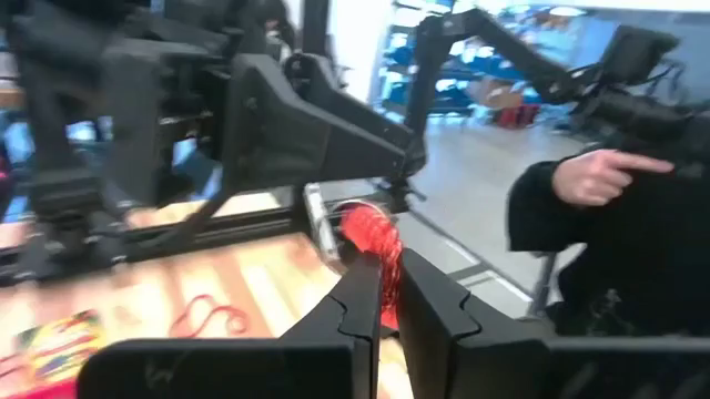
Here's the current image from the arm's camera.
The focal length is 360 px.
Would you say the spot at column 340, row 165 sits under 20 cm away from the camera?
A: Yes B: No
A
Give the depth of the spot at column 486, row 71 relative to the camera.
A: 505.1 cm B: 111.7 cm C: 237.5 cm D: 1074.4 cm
A
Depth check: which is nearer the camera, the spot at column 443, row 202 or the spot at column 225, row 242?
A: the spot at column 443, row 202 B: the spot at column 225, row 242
B
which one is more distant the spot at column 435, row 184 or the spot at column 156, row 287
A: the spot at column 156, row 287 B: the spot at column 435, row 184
B
